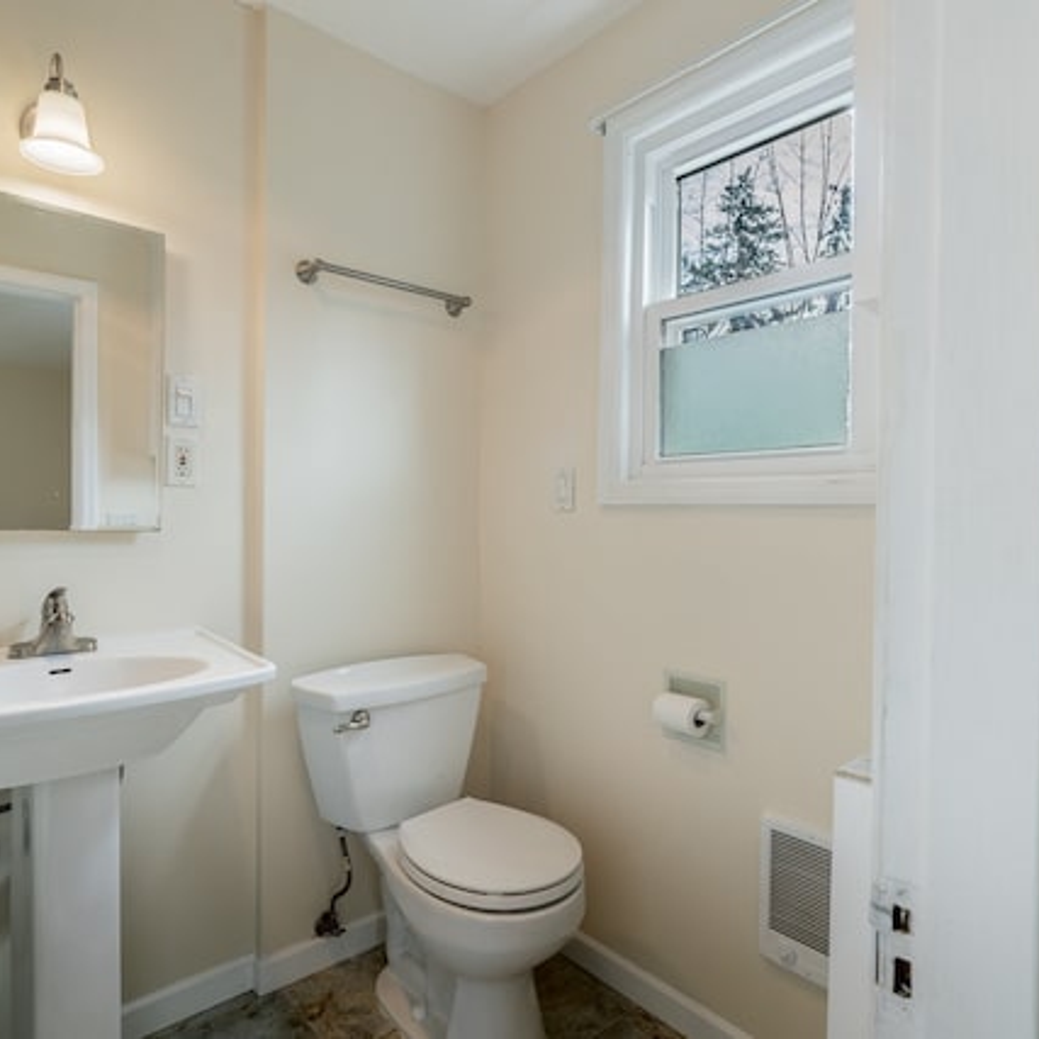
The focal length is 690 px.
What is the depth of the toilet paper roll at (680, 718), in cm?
151.6
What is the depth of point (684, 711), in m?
1.525
